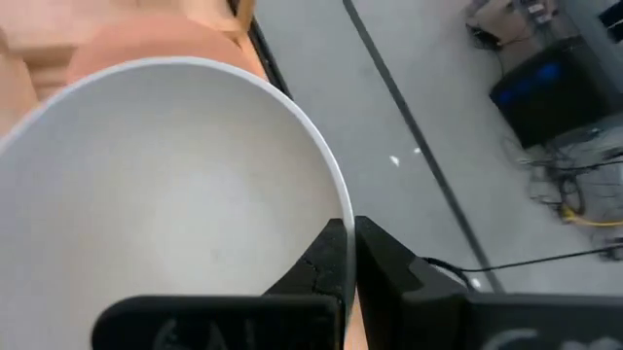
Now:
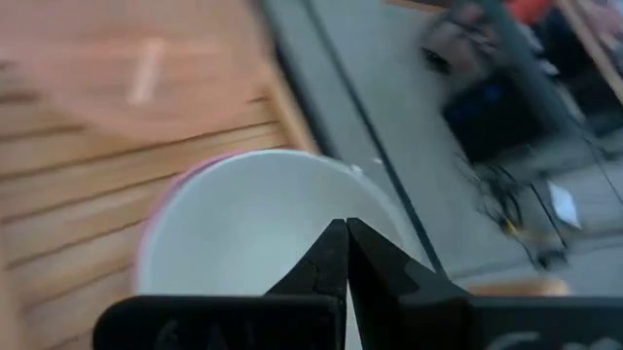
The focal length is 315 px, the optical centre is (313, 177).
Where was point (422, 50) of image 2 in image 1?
[467, 26]
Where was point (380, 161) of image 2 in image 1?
[419, 151]
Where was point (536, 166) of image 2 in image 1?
[602, 147]
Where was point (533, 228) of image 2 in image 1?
[599, 214]
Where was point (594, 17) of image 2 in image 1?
out of view
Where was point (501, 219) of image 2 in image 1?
[559, 205]
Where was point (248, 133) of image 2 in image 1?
hidden
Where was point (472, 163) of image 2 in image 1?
[525, 148]
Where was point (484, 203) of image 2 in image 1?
[538, 189]
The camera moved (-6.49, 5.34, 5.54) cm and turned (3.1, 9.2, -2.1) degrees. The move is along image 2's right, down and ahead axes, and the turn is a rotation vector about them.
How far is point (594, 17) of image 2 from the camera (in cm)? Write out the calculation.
Match in image 1: out of view, so can't triangulate
Depth ≈ 181.7 cm
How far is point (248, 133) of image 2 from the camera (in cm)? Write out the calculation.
Match in image 1: hidden, so can't triangulate
Depth ≈ 29.4 cm
